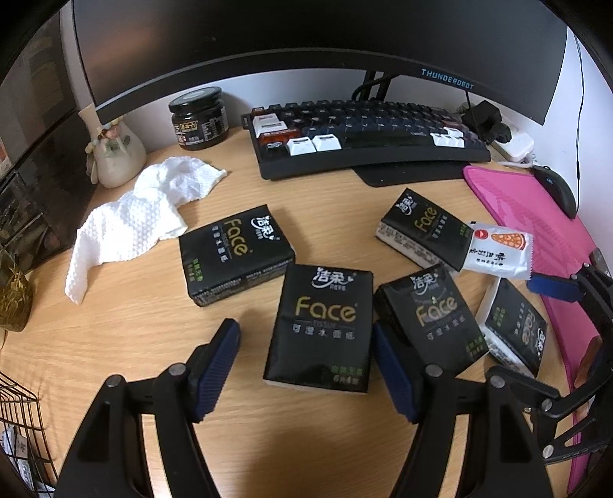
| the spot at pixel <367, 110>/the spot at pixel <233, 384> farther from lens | The spot at pixel <367, 110>. |
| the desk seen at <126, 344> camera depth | 0.110 m. |
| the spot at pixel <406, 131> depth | 0.206 m. |
